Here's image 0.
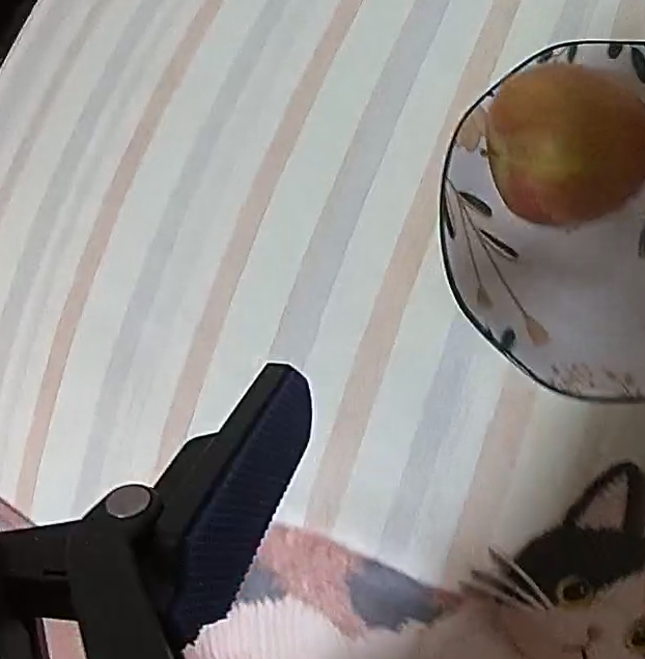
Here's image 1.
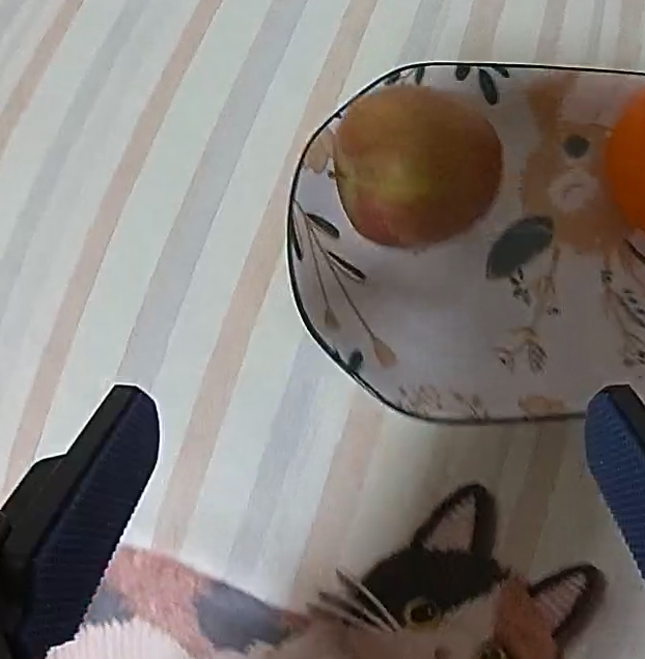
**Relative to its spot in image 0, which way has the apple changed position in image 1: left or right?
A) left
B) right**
A

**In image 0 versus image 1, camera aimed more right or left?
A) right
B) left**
B

